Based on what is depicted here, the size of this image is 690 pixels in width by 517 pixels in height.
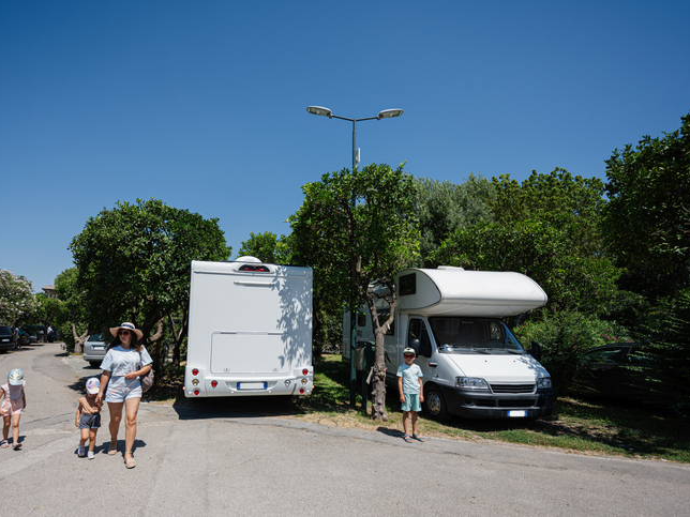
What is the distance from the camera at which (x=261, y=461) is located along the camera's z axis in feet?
19.1

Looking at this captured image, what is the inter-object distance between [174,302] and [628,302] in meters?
26.7

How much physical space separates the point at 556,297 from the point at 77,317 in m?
26.4

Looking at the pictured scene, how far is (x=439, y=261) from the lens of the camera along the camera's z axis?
1608 centimetres

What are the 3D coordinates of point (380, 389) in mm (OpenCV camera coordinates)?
(701, 2547, 8895)

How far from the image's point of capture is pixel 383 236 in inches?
354

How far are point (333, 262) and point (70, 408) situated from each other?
612 cm

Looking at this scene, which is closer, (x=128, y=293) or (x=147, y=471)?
(x=147, y=471)

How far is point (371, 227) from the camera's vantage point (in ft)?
29.5

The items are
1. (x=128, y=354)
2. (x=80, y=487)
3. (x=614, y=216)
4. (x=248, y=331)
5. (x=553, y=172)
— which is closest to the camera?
(x=80, y=487)

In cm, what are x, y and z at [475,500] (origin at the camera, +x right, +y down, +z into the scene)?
(136, 252, 475)

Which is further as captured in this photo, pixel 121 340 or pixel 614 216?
pixel 614 216

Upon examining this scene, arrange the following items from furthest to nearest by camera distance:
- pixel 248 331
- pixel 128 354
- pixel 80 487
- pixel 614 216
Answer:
1. pixel 614 216
2. pixel 248 331
3. pixel 128 354
4. pixel 80 487

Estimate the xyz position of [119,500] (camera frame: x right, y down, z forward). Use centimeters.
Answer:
(-220, 236, 446)

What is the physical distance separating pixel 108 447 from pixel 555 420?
8.00m

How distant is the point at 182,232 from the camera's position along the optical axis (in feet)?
34.6

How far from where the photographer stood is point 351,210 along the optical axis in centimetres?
908

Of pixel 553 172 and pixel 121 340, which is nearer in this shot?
pixel 121 340

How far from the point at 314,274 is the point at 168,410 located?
4012mm

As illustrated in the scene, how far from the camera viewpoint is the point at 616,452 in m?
7.03

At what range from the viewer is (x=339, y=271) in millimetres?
9579

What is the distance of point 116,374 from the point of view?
5615mm

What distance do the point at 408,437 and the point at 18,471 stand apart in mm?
5153
